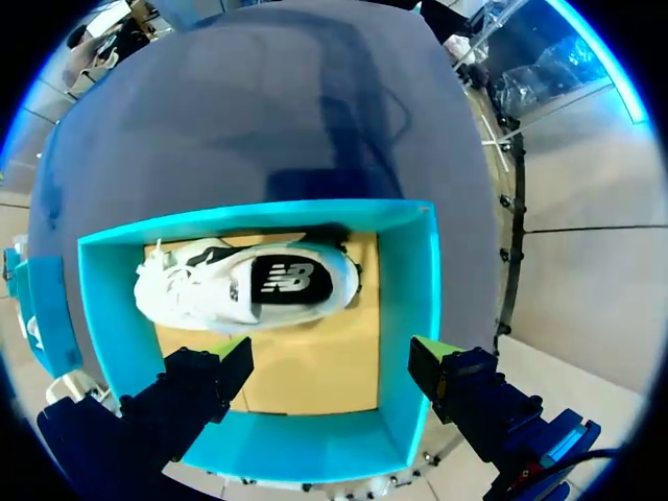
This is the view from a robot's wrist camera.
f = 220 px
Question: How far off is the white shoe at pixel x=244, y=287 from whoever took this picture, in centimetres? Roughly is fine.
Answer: Somewhere near 17 cm.

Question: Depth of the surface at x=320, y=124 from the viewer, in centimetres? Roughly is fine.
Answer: Its depth is about 28 cm.

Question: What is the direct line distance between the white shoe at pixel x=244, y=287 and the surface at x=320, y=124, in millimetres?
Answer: It's about 250 mm.

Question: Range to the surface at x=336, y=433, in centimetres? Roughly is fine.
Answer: Roughly 24 cm.

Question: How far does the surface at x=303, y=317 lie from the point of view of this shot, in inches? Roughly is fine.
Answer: Somewhere near 8 in.

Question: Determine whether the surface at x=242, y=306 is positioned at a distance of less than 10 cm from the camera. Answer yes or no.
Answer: No.

